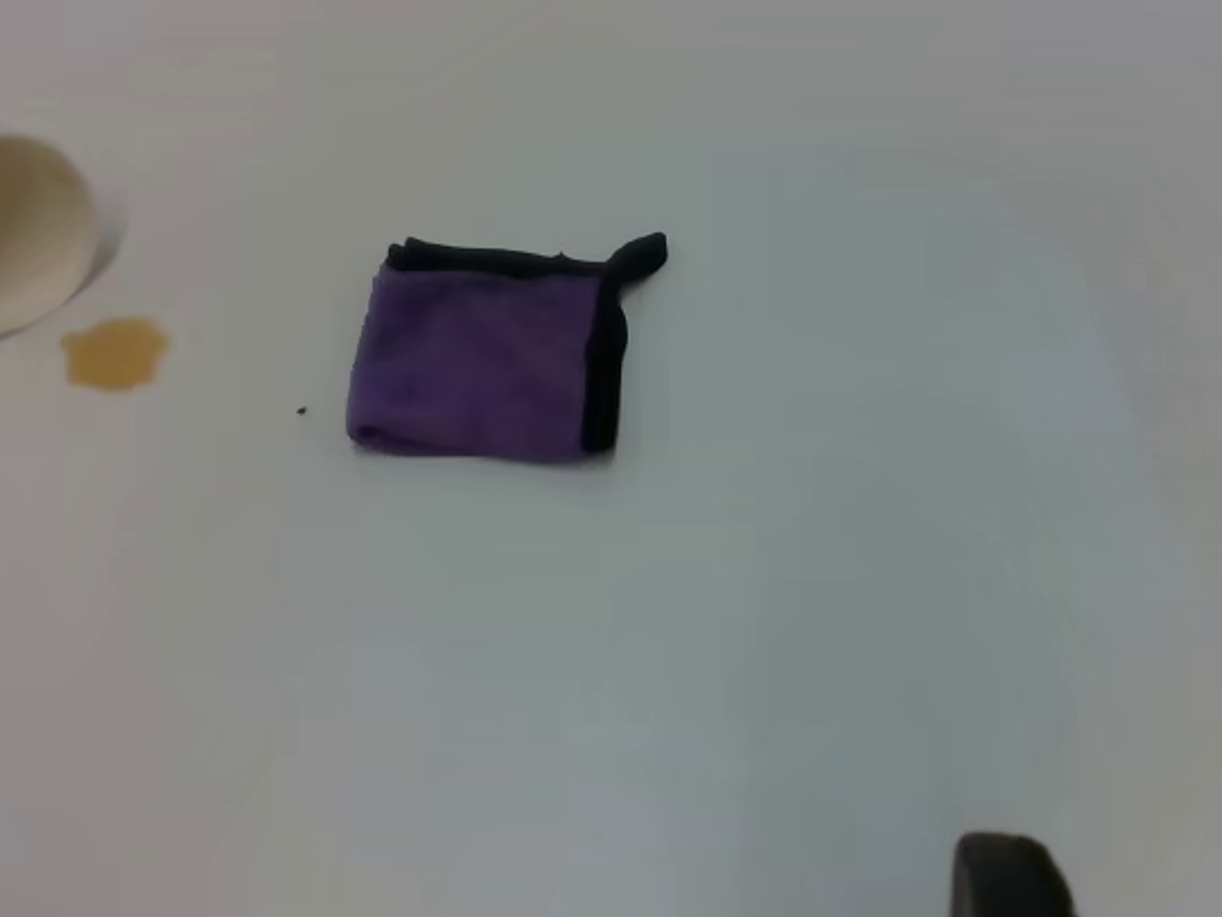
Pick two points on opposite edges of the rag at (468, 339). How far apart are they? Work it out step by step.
Real span ≈ 11.2 cm
Endpoints: (362, 333), (624, 350)
Apparent span = √((624 − 362)² + (350 − 333)²) = 263 px
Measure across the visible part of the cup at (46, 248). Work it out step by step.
Real span ≈ 8.0 cm
Endpoints: (46, 143), (46, 315)
Apparent span = 315 − 143 = 172 px
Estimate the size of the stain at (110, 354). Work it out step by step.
Real span ≈ 4.2 cm
Endpoints: (64, 354), (163, 354)
Apparent span = 163 − 64 = 99 px
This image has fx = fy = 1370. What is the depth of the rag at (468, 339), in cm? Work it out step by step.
Depth = focal length × real span ÷ apparent span = 1370 × 11.2 ÷ 263 = 58.3 cm
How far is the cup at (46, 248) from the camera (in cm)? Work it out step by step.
Depth = focal length × real span ÷ apparent span = 1370 × 8.0 ÷ 172 = 63.7 cm
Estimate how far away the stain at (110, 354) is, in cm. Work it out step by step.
Depth = focal length × real span ÷ apparent span = 1370 × 4.2 ÷ 99 = 58.1 cm
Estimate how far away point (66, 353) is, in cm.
59.7
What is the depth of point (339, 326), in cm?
60.8
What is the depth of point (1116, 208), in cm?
65.2
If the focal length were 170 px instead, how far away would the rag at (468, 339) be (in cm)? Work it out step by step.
Depth = focal length × real span ÷ apparent span = 170 × 11.2 ÷ 263 = 7.2 cm
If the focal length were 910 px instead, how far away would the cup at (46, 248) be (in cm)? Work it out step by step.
Depth = focal length × real span ÷ apparent span = 910 × 8.0 ÷ 172 = 42.3 cm
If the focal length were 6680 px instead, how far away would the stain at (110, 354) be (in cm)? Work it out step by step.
Depth = focal length × real span ÷ apparent span = 6680 × 4.2 ÷ 99 = 283.4 cm
